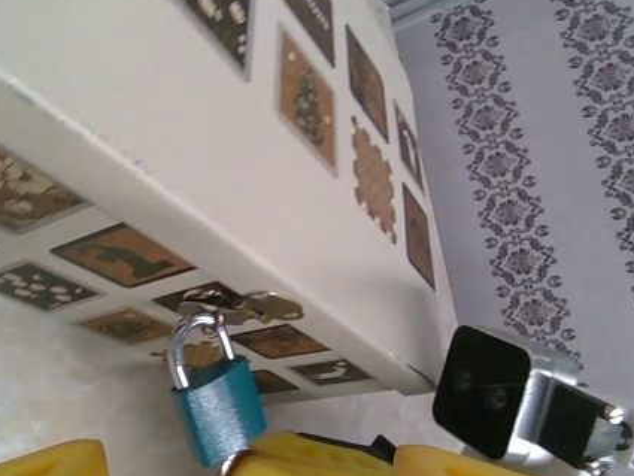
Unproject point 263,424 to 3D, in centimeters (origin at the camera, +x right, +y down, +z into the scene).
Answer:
(-1.6, 5.5, 17.1)

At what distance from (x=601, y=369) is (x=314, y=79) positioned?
0.590 m

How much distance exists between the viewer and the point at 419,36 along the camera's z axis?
79.0cm

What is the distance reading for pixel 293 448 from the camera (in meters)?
0.196

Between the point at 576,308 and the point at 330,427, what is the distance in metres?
0.445

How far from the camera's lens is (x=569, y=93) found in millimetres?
708

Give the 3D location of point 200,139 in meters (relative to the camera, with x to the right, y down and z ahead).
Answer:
(-0.026, -0.022, 0.127)

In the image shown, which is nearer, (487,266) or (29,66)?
(29,66)

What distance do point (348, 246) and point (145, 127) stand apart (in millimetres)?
92

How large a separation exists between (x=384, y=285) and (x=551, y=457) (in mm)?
81

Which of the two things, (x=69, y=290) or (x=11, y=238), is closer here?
(x=11, y=238)

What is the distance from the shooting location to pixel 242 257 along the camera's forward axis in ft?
0.446

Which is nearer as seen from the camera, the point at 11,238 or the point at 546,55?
the point at 11,238

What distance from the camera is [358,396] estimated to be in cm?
37.9

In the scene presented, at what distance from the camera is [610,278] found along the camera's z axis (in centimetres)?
67.0

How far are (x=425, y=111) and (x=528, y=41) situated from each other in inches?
5.46

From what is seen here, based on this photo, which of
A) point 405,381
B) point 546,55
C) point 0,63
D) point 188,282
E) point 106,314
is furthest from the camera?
point 546,55

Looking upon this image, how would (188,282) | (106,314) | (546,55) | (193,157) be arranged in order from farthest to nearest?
(546,55) > (106,314) > (188,282) > (193,157)

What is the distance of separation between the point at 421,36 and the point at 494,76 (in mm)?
112

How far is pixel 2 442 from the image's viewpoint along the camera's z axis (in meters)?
0.152

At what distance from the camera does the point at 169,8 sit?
5.06 inches

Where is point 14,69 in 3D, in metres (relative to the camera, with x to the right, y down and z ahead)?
(-0.046, -0.026, 0.085)

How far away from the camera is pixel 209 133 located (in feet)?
0.430
